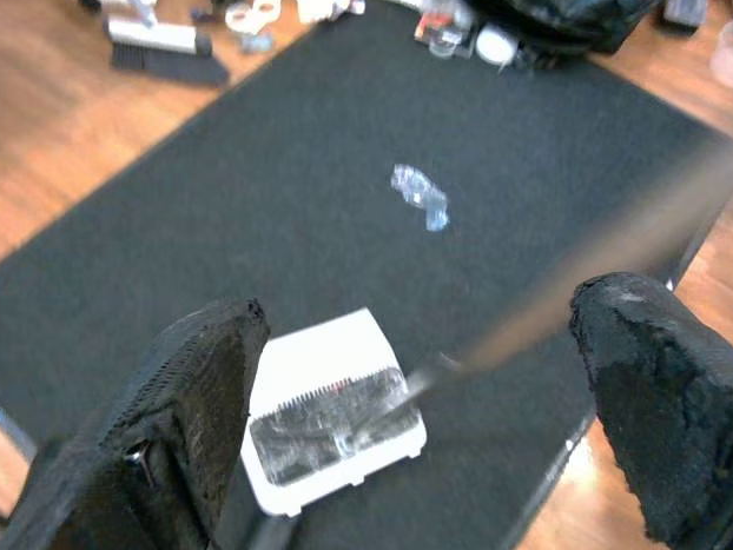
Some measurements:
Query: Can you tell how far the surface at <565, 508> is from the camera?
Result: The depth is 689 millimetres.
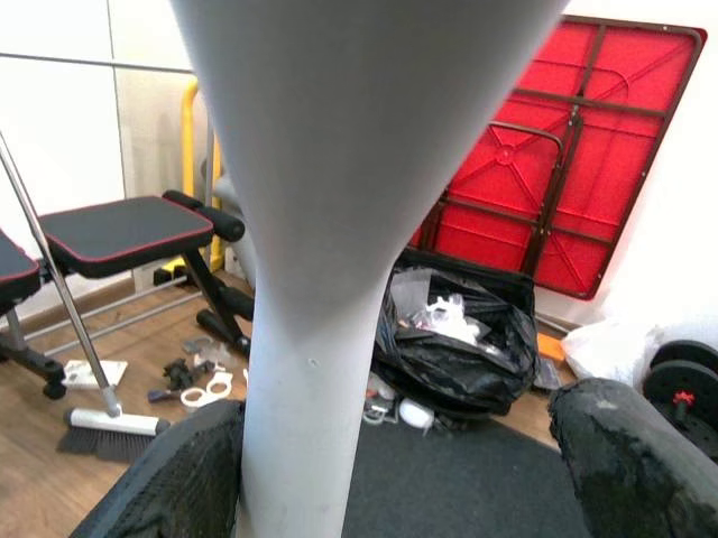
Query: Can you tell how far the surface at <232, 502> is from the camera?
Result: The depth is 84 millimetres.
